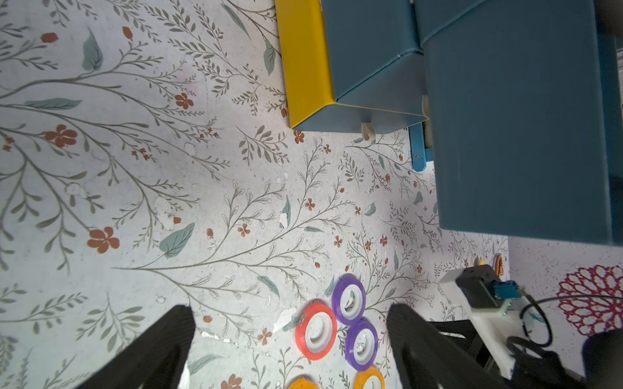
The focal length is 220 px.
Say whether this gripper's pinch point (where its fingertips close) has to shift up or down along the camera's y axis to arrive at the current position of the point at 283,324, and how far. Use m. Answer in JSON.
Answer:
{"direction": "down", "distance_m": 0.081}

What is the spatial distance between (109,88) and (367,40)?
20.4 cm

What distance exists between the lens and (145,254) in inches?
6.93

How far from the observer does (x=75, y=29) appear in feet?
0.544

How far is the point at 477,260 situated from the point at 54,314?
0.688m

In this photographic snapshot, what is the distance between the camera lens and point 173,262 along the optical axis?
18.5cm

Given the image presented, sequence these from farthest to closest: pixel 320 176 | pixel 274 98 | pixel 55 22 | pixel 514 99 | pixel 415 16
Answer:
pixel 320 176
pixel 274 98
pixel 55 22
pixel 415 16
pixel 514 99

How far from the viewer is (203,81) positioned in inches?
8.36

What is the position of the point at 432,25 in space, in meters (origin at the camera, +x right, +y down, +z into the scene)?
(0.079, -0.091, 0.125)

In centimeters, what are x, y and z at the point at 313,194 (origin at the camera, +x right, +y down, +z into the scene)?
(2.0, 0.2, 26.7)

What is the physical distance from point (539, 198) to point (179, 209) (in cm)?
23.1

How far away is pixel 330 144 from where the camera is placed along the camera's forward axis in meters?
0.289

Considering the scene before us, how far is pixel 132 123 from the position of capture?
7.06 inches

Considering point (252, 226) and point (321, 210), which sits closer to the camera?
point (252, 226)

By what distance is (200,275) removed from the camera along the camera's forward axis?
19.5 centimetres

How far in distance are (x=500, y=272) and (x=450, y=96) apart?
2.251ft

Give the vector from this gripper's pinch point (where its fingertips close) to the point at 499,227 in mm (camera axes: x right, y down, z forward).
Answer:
(102, -34, 14)

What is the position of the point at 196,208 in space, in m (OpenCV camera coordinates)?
(-0.091, 0.013, 0.198)

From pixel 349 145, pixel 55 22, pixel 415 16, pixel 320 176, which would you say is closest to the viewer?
pixel 415 16

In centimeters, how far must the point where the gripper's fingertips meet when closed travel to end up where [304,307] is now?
16.9

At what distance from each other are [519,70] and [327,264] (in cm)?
22.6

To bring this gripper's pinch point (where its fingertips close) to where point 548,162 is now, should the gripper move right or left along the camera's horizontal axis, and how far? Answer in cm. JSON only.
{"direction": "right", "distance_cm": 10.9}

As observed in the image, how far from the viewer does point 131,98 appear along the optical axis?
181 mm

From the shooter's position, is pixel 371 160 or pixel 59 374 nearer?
pixel 59 374

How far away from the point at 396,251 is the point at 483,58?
0.914 feet

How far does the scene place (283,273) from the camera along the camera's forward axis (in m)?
0.237

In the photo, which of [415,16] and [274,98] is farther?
[274,98]
